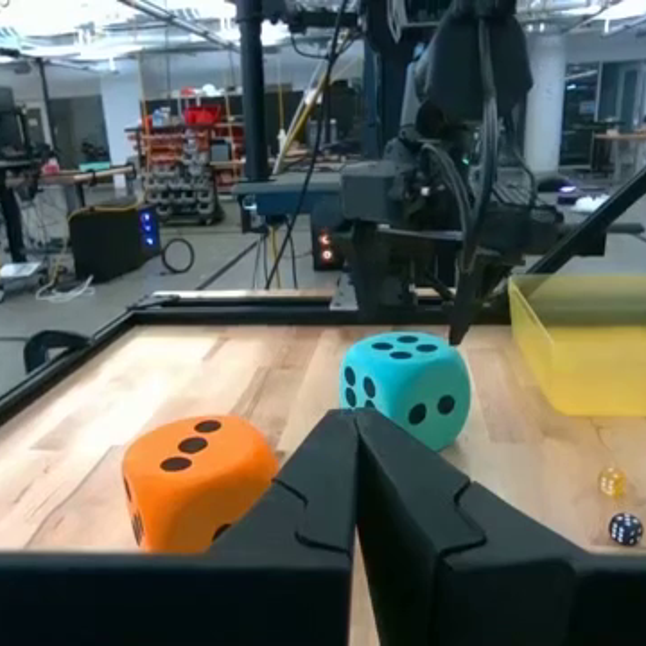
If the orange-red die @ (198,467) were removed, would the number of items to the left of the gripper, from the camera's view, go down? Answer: Yes.
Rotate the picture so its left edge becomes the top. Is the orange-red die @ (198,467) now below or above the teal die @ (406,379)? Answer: Above.
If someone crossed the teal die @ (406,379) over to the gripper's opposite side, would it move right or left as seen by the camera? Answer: Left.
